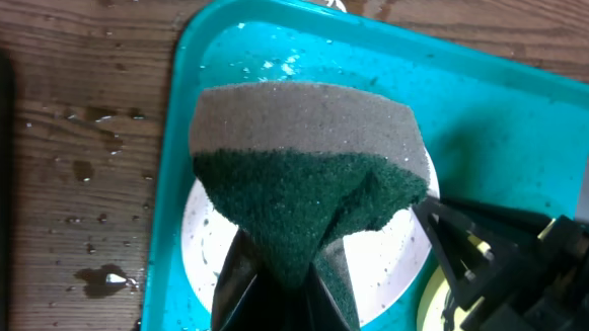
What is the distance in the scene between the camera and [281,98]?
6.7 centimetres

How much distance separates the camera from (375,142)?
0.235 feet

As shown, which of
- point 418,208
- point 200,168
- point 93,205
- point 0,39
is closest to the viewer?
point 200,168

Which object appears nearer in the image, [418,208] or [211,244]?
[211,244]

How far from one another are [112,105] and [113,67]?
0.074ft

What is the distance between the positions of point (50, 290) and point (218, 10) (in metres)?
0.209

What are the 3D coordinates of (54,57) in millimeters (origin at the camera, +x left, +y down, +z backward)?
(134, -61, -178)

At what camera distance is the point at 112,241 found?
0.214 m

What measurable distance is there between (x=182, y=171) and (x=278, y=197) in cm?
15.4

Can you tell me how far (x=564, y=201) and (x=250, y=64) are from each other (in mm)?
318

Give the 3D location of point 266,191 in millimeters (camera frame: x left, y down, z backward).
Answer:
(6, 5, -69)

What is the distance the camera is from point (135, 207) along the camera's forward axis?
0.212 m

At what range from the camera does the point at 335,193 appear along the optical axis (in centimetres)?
7.3

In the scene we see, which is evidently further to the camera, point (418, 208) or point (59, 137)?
point (418, 208)

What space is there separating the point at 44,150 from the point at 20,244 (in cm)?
6.4

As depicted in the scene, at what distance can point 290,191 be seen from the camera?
0.069 m

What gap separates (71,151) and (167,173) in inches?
2.30

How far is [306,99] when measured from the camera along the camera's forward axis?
6.8 centimetres

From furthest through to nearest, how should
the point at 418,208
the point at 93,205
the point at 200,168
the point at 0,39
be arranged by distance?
the point at 418,208
the point at 93,205
the point at 0,39
the point at 200,168

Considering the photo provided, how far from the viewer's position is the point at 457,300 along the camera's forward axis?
22.1cm

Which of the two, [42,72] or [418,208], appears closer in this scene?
[42,72]

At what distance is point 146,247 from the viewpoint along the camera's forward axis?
22.2 cm

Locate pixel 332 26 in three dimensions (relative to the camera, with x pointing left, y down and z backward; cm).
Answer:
(-2.3, -8.6, -20.3)
